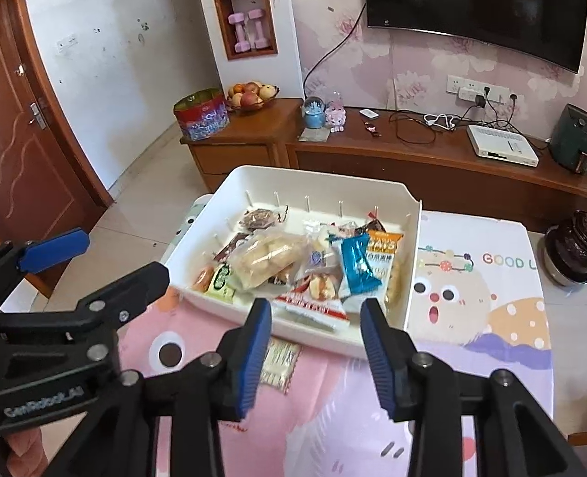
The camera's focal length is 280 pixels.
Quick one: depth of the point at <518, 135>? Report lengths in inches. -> around 38.6 in
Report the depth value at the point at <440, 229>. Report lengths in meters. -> around 0.426 m
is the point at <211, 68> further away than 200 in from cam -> no
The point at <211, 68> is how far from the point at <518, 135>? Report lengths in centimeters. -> around 292.0 cm
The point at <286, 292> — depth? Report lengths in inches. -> around 14.6 in
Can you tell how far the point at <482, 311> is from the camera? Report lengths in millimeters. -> around 324 mm
